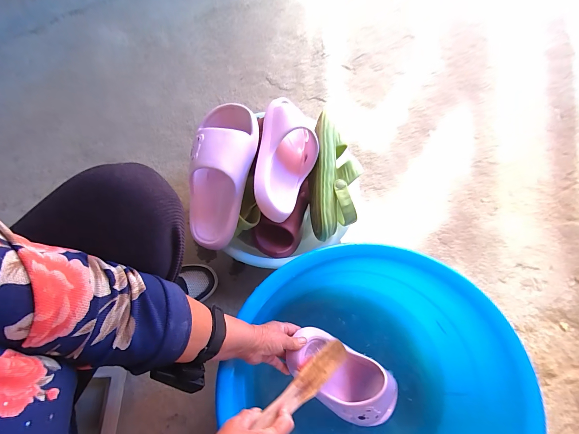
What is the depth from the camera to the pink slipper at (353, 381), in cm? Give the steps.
Edge pixels: (287, 354), (391, 415)
Physical size parallel to the image plane ≈ 20.0 cm
Size in the image = √((391 - 287)² + (415 - 354)²) = 121 px
Focal length ≈ 280 px
Depth = focal length × physical size / size in the image = 280 × 20.0 / 121 = 46.3 cm
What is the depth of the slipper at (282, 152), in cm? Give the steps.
Edge pixels: (296, 106), (274, 222)
Physical size parallel to the image plane ≈ 21.4 cm
Size in the image = √((296 - 274)² + (222 - 106)²) = 118 px
Depth = focal length × physical size / size in the image = 280 × 21.4 / 118 = 50.8 cm
